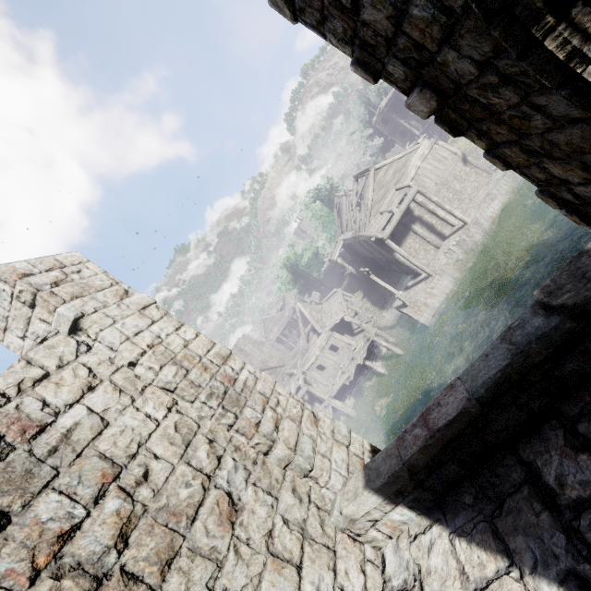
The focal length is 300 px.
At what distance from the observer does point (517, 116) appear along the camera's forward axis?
9.18ft

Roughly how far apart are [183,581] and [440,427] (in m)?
3.09

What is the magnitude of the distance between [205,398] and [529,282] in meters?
17.4

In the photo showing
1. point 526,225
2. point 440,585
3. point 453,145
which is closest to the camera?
point 440,585

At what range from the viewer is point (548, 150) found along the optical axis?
2984 mm

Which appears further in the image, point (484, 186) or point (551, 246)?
point (484, 186)

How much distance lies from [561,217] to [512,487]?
59.6ft

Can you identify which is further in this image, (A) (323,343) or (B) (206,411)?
(A) (323,343)

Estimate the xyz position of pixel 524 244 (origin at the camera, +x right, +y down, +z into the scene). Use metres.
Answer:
(13.34, -2.99, 17.25)

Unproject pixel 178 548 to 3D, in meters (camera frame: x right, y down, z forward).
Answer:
(-1.19, 2.57, 3.00)

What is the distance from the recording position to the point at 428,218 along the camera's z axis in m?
24.6

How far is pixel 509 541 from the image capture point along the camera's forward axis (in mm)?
2861

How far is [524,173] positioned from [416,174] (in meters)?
23.3

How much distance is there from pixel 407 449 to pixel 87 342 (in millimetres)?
4637

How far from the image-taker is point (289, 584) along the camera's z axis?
3.29m

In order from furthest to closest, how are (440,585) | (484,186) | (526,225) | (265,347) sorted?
1. (265,347)
2. (484,186)
3. (526,225)
4. (440,585)

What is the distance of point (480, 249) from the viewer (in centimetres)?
2111

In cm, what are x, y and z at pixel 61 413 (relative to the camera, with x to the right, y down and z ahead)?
(-266, 134, 336)

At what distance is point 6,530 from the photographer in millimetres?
2455

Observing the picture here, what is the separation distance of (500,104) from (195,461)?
5176 mm

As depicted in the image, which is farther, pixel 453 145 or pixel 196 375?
pixel 453 145

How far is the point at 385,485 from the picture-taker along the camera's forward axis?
381 cm

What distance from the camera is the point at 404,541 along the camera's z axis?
12.8ft
